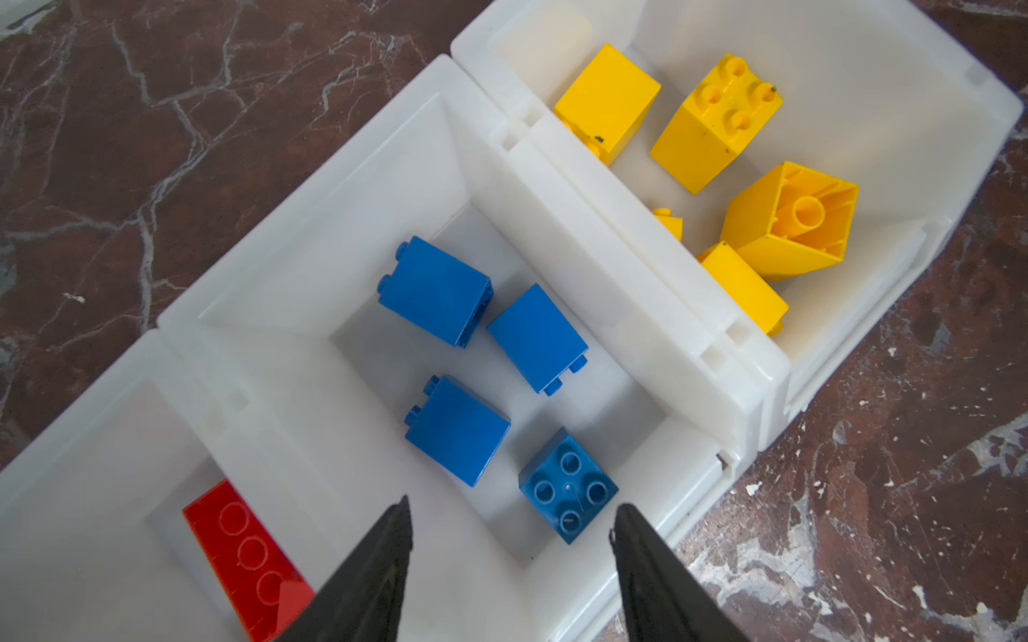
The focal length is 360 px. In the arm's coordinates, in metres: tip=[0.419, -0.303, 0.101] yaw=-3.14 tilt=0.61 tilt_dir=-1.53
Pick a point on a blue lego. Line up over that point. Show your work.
Blue lego: pixel (433, 290)
Spot straight below the gripper: (513, 454)
Error right in the picture ≈ -0.034 m
Error up in the picture ≈ 0.070 m
Picture right, in the arm's axes = (cos(yaw), sin(yaw)) = (cos(-3.14), sin(-3.14)) = (-1.000, -0.002)
Picture up, in the arm's axes = (-sin(yaw), cos(yaw)) = (0.002, -1.000)
Move = error right · picture right + error up · picture up = -0.034 · (-1.000, -0.002) + 0.070 · (0.002, -1.000) = (0.034, -0.070) m
Target = tip + move = (0.419, -0.303) + (0.034, -0.070) = (0.453, -0.373) m
Length of the move = √(0.034² + (-0.070)²) = 0.078 m
Lined up before the move (within 0.02 m)? 0.078 ≥ 0.02, so no
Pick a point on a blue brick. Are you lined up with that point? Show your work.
Blue brick: pixel (569, 489)
Spot straight below the gripper: (513, 454)
Error right in the picture ≈ 0.025 m
Error up in the picture ≈ -0.010 m
Picture right, in the arm's axes = (cos(yaw), sin(yaw)) = (cos(-3.14), sin(-3.14)) = (-1.000, -0.002)
Picture up, in the arm's axes = (-sin(yaw), cos(yaw)) = (0.002, -1.000)
Move = error right · picture right + error up · picture up = 0.025 · (-1.000, -0.002) + (-0.010) · (0.002, -1.000) = (-0.025, 0.010) m
Target = tip + move = (0.419, -0.303) + (-0.025, 0.010) = (0.394, -0.293) m
Length of the move = √((-0.025)² + 0.010²) = 0.027 m
Lined up (within 0.02 m)? 0.027 ≥ 0.02, so no
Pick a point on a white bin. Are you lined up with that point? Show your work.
White bin: pixel (897, 114)
Spot straight below the gripper: (513, 454)
Error right in the picture ≈ 0.141 m
Error up in the picture ≈ 0.125 m
Picture right, in the arm's axes = (cos(yaw), sin(yaw)) = (cos(-3.14), sin(-3.14)) = (-1.000, -0.002)
Picture up, in the arm's axes = (-sin(yaw), cos(yaw)) = (0.002, -1.000)
Move = error right · picture right + error up · picture up = 0.141 · (-1.000, -0.002) + 0.125 · (0.002, -1.000) = (-0.141, -0.125) m
Target = tip + move = (0.419, -0.303) + (-0.141, -0.125) = (0.278, -0.428) m
Length of the move = √((-0.141)² + (-0.125)²) = 0.188 m
Lined up (within 0.02 m)? 0.188 ≥ 0.02, so no
